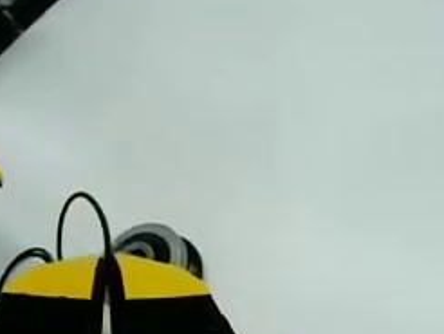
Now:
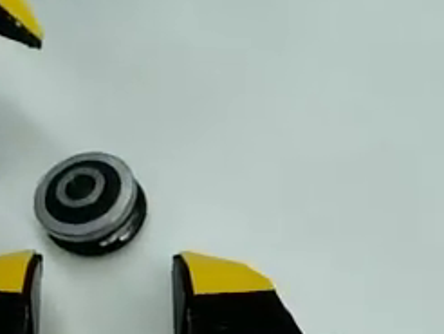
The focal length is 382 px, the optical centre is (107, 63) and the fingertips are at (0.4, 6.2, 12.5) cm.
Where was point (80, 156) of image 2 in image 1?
[123, 235]
